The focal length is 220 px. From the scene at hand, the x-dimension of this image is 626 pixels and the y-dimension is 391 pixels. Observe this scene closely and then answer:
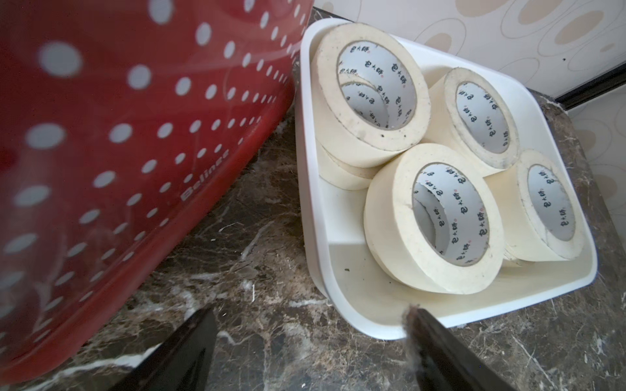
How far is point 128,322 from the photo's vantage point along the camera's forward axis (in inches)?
5.96

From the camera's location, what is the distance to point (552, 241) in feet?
0.721

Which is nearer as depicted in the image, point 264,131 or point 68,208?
point 68,208

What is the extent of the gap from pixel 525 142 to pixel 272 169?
33.8 centimetres

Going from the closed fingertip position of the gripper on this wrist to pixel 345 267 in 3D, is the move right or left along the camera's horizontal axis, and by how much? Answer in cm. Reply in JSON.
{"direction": "right", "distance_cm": 3.4}

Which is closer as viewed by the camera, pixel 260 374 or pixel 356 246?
pixel 260 374

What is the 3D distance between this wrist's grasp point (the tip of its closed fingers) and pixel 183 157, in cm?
9.0

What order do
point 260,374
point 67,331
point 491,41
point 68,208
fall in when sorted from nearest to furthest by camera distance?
point 68,208
point 67,331
point 260,374
point 491,41

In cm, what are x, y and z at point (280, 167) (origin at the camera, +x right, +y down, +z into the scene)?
(-3.0, -2.6, 22.1)

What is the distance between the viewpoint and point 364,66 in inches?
8.13

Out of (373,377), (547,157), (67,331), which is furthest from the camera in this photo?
(547,157)

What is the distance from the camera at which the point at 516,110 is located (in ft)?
0.986

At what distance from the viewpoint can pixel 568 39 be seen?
0.418 meters

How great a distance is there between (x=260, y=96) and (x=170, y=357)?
0.136m

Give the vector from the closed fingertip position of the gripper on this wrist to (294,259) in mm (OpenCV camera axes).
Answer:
(-15, 5, 106)

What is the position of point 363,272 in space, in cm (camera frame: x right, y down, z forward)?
(5.2, 7.2, 21.9)

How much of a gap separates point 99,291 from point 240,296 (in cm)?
8.7

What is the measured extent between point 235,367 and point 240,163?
0.483 ft

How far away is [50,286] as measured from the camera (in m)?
0.082

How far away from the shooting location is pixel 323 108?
0.549ft

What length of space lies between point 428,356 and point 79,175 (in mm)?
124

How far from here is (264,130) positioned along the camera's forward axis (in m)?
0.195

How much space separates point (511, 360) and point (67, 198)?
407 mm

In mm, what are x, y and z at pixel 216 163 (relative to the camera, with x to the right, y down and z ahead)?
(-63, -20, 147)

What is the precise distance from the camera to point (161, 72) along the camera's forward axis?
0.063 metres

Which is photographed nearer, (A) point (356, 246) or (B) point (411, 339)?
(B) point (411, 339)

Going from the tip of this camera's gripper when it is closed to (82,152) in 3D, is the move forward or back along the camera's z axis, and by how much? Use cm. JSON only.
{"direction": "back", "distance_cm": 3.7}
